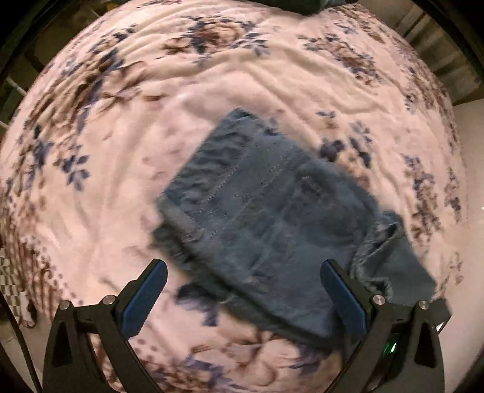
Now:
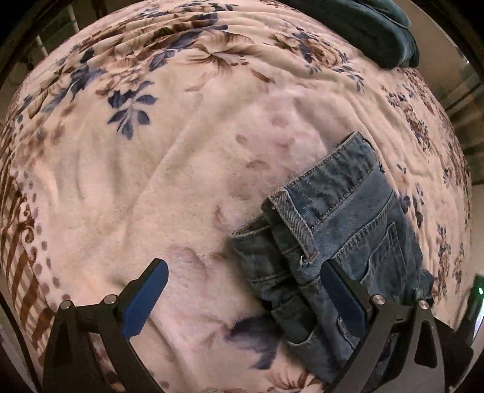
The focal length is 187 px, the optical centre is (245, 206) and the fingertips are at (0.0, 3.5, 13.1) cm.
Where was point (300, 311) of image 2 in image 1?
[211, 276]
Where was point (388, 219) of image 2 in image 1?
[296, 176]
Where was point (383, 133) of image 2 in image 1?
[294, 87]
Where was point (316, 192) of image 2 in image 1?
[190, 185]
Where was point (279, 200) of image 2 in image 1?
[160, 203]
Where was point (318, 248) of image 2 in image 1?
[202, 226]
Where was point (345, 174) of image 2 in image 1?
[215, 159]
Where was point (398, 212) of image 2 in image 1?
[310, 165]
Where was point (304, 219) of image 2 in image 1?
[182, 209]
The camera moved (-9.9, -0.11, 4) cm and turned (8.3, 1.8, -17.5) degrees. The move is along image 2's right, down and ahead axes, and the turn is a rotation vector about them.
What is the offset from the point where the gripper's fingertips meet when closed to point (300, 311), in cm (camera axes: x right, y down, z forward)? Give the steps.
In image 1: (211, 276)
Lens distortion: too large to triangulate
Depth by eye: about 11.8 cm
Right of the camera: about 4.1 cm
Down from the camera: about 7.8 cm
From the fingertips = (right, down, depth) - fingertips = (4.1, 7.8, 11.8) - (0.0, 3.5, 13.1) = (4.1, 4.3, -1.3) cm
Would the fingertips close on that exact spot? no
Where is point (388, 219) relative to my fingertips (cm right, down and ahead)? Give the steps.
In image 1: (296, 176)
Lens distortion: too large to triangulate
Depth by eye: about 15.0 cm
Right of the camera: about 14.7 cm
Down from the camera: about 1.3 cm
From the fingertips = (right, down, depth) - fingertips = (14.7, 1.3, 15.0) - (0.0, 3.5, 13.1) = (14.7, -2.2, 1.9) cm
Would the fingertips close on that exact spot? no
